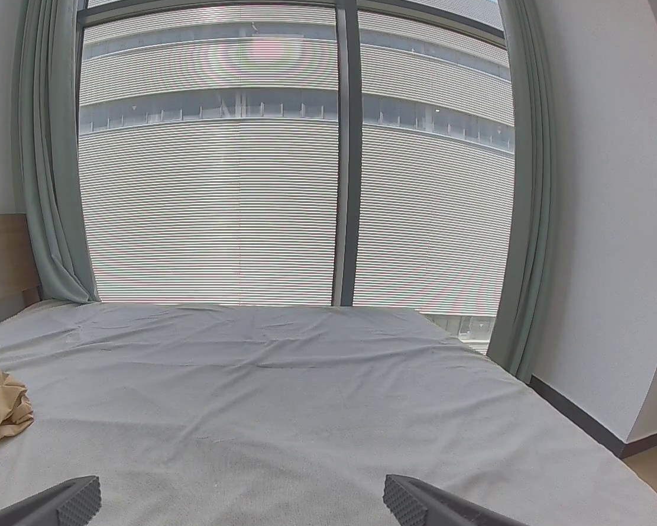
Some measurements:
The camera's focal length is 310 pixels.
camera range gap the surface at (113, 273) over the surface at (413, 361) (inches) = 16
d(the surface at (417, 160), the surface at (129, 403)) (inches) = 64
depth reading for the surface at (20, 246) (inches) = 40
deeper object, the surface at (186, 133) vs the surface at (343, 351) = surface at (186, 133)
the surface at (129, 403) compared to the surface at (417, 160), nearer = surface at (129, 403)
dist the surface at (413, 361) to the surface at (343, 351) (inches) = 9
